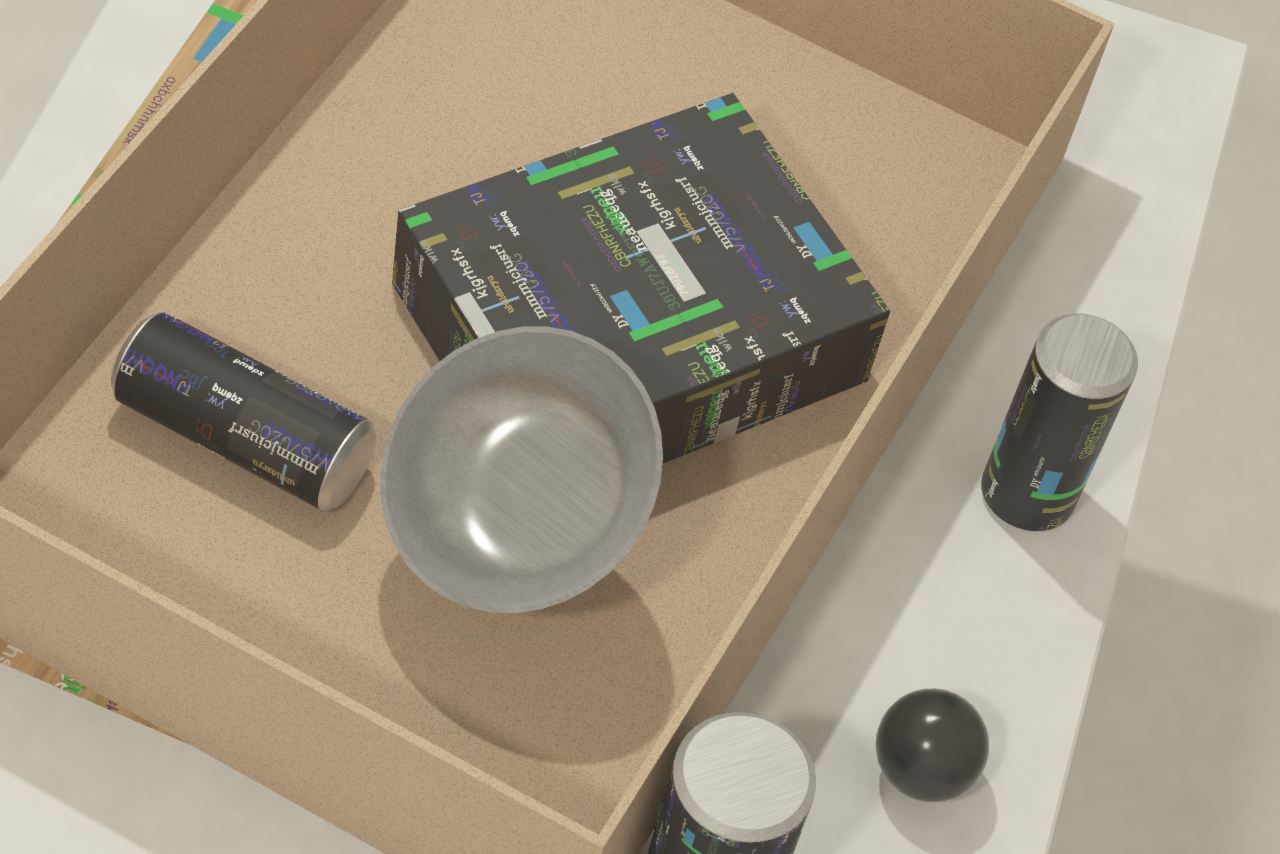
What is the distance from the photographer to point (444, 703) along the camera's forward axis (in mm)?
1434

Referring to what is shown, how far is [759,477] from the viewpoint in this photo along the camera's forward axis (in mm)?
1537

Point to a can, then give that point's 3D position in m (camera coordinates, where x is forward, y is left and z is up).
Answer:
(1058, 421), at (1.456, -0.214, 0.003)

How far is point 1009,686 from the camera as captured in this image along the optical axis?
148.6 centimetres

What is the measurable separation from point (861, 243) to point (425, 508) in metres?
0.343

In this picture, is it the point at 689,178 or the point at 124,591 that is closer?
the point at 124,591

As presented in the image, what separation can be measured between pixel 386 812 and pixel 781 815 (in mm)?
195

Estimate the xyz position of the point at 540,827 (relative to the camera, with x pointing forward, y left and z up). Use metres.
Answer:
(1.285, 0.045, -0.180)

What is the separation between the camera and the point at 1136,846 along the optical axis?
2.141 metres

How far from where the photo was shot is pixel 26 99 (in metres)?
2.416

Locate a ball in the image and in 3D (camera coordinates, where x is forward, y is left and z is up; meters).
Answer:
[932,745], at (1.399, -0.143, -0.156)

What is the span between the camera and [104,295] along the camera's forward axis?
1.517 m

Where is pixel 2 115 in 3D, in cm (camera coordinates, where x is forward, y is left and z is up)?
(240.3, 53.7, 26.2)

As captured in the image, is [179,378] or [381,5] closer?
[179,378]

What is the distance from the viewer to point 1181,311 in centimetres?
164.5

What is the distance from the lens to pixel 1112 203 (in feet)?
5.525

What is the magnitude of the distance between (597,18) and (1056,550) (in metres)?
0.436

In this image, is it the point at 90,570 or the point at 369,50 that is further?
the point at 369,50

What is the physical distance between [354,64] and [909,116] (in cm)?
33.0
